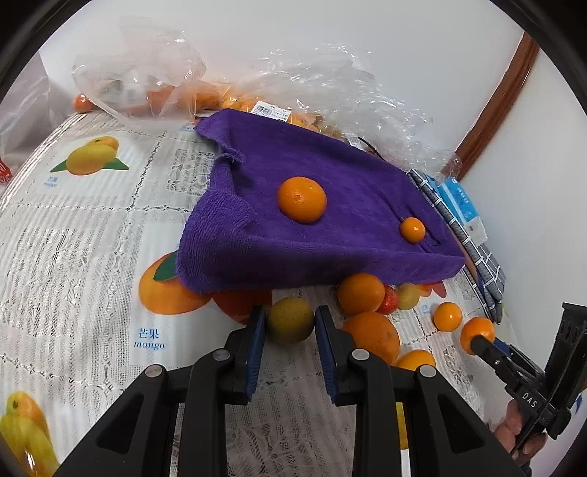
Of the tangerine located at x=300, y=196 and the small yellow-green fruit located at x=290, y=320, nearest the camera position is the small yellow-green fruit.
The real width of the tangerine located at x=300, y=196 is roughly 41 mm.
In this image, the depth of the purple towel is roughly 107 mm.
